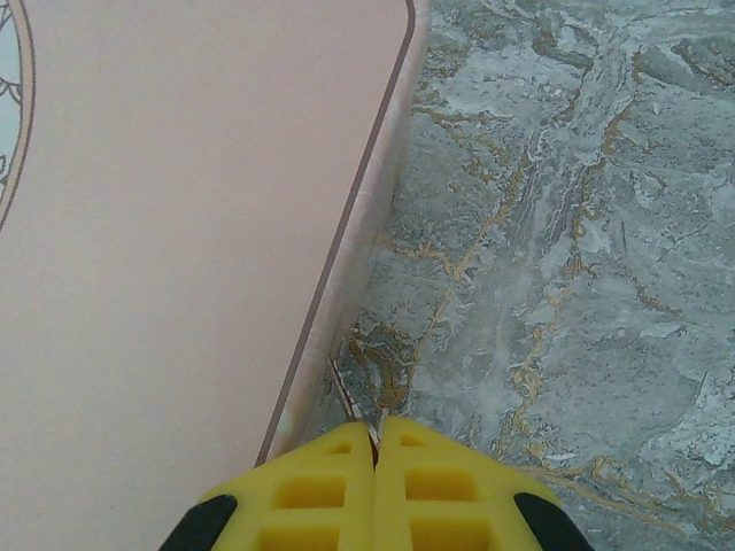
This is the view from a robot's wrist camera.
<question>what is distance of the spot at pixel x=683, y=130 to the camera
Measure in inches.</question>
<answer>Around 6.8 in.</answer>
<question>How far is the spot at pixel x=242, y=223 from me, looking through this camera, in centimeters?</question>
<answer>I'd say 10.2 cm.</answer>
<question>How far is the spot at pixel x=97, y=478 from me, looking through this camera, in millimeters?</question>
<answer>106 mm, roughly.</answer>
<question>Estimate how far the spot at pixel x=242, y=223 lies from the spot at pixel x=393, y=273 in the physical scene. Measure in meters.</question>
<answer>My estimate is 0.078 m.</answer>
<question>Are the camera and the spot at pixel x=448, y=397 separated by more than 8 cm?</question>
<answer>Yes.</answer>
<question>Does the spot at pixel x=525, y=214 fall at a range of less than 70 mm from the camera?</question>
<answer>No.</answer>
